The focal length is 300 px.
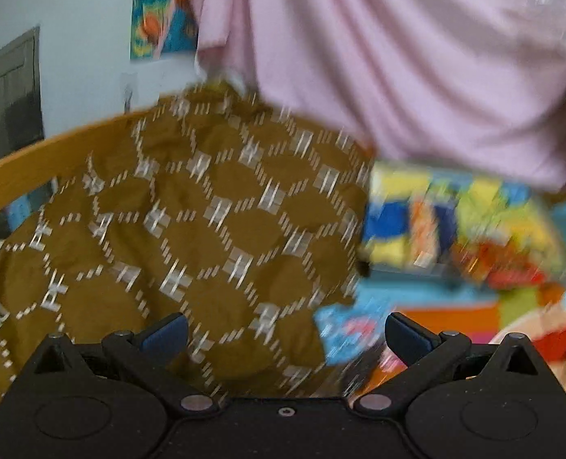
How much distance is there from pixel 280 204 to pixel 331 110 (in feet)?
0.868

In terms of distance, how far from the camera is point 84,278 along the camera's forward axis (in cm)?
20.9

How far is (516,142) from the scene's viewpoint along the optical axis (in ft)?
1.581

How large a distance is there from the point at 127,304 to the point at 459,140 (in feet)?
1.930

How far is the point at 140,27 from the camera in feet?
1.948

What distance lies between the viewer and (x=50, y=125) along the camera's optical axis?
0.788 metres

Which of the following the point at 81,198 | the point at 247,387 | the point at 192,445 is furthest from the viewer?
the point at 81,198

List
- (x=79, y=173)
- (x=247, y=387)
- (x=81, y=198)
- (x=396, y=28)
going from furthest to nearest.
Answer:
(x=396, y=28), (x=79, y=173), (x=81, y=198), (x=247, y=387)

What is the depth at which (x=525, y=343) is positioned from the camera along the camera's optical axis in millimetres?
72

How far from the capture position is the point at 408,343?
108 mm

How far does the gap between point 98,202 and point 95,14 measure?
29.35 inches

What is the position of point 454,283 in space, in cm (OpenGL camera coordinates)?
(22.2, -6.9, -34.7)

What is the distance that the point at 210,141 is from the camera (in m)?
0.392

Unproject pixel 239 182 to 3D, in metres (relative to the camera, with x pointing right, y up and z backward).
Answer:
(-0.055, 0.059, -0.379)

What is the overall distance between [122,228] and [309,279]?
20.4cm

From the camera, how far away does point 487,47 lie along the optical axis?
427 millimetres

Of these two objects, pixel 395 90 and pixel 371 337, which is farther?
pixel 395 90

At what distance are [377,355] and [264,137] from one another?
316mm

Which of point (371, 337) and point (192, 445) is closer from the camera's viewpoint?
point (192, 445)

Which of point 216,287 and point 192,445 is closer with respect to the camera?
point 192,445

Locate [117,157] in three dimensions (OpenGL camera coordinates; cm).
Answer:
(-21.0, 9.3, -33.9)

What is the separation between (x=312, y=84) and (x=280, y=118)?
14.6cm

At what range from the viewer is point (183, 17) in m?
0.569
